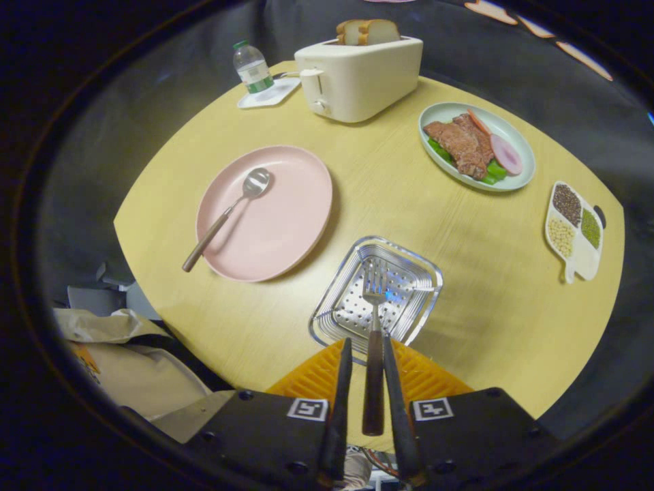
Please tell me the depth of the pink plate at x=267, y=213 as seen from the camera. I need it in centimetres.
30.3 cm
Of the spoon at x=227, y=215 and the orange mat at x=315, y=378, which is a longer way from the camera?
the spoon
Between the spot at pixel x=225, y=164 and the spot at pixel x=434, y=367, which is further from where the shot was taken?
the spot at pixel x=225, y=164
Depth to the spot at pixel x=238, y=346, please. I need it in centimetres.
27.8 cm
